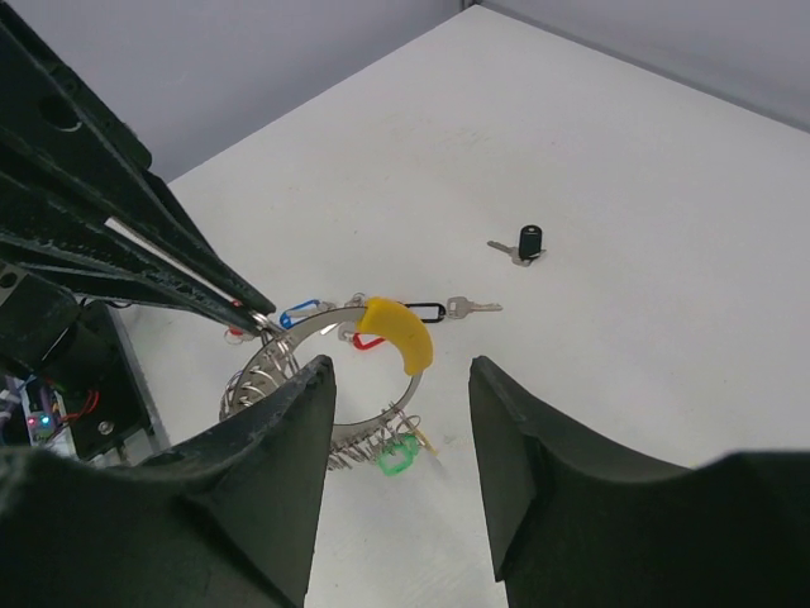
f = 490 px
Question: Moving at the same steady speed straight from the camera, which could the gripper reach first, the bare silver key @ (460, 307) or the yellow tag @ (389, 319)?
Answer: the yellow tag

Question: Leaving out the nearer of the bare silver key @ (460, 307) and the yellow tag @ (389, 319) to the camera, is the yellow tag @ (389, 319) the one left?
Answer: no

